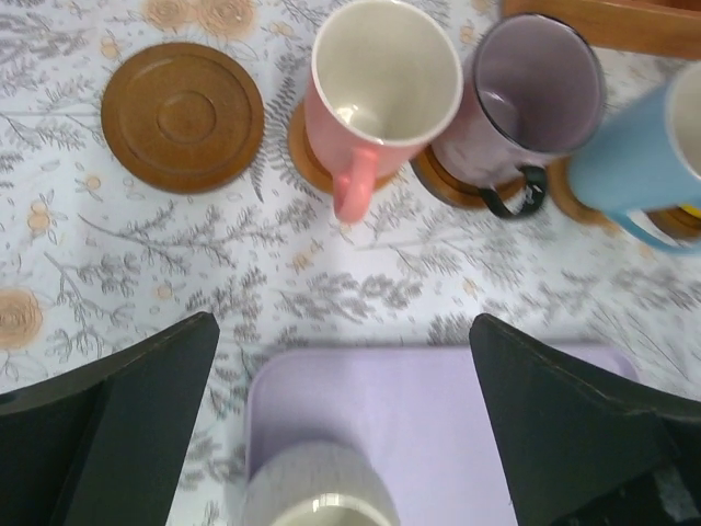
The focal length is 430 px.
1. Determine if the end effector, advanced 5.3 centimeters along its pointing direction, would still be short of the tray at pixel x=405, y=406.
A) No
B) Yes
A)
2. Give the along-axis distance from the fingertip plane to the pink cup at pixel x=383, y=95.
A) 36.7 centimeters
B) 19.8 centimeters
B)
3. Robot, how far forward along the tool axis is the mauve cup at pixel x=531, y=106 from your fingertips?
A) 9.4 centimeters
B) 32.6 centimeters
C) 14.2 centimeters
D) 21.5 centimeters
D)
